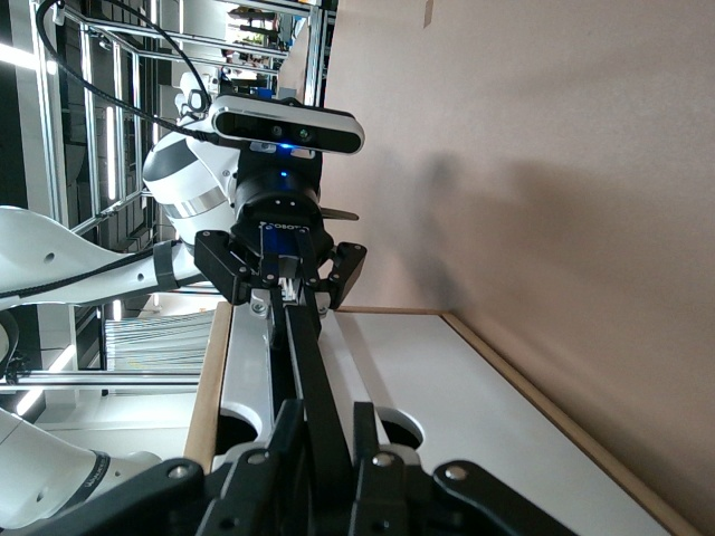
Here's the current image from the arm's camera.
For this image, determine the depth of the spot at (411, 472). Measure in meters. 0.119 metres
depth from camera for the spot at (530, 362)
Measure in meters. 0.296 metres
Which of these is closer to the viewer: the spot at (287, 381) or the spot at (454, 137)? the spot at (287, 381)
